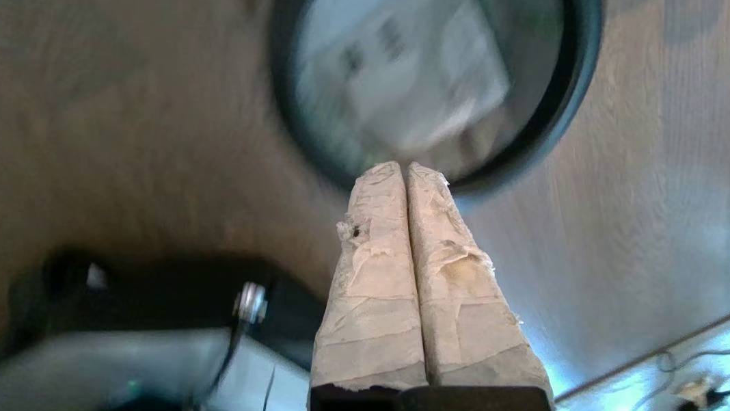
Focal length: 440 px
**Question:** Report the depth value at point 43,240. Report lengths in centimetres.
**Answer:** Roughly 56.7 centimetres.

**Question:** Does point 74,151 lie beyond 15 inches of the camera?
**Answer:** Yes.

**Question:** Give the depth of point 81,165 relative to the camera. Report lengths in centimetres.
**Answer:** Roughly 53.6 centimetres.

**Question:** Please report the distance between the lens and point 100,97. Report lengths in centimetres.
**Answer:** Roughly 50.6 centimetres.

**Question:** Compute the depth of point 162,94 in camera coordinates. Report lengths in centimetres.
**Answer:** Roughly 52.0 centimetres.

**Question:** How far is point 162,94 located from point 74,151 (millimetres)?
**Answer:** Roughly 129 millimetres.

